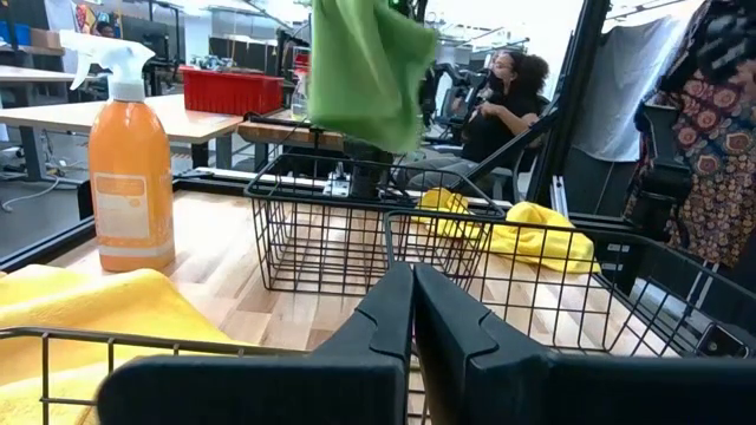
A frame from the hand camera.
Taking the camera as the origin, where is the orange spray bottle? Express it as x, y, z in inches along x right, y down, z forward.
[-10.6, -2.9, 16.1]

